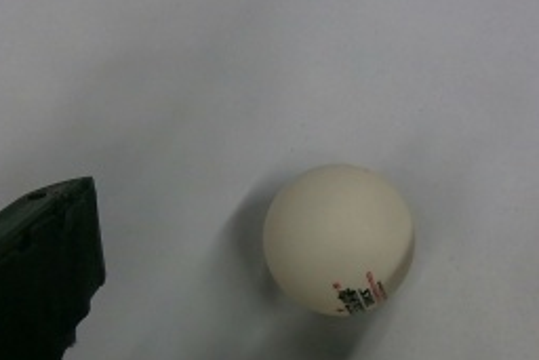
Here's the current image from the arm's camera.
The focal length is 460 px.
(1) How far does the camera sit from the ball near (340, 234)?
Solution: 0.106 m
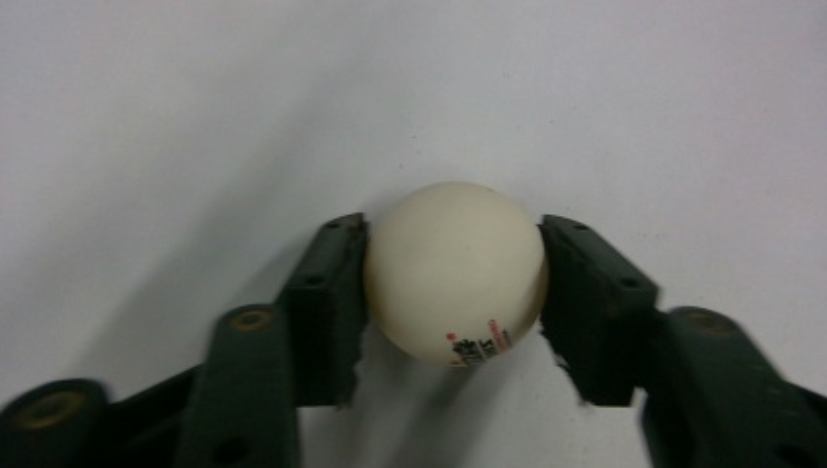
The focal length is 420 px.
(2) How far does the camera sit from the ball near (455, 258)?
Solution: 0.075 m
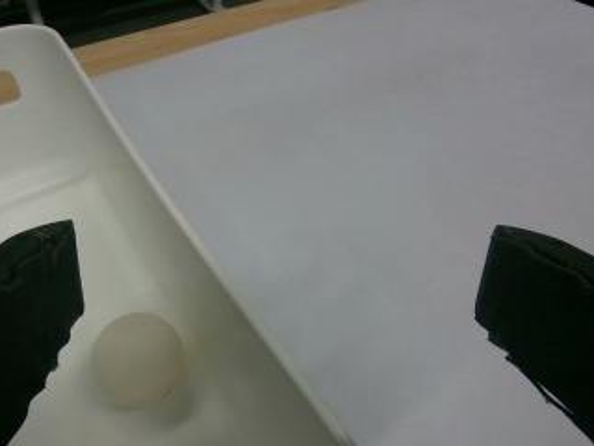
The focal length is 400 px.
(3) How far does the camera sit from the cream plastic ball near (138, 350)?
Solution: 0.186 m
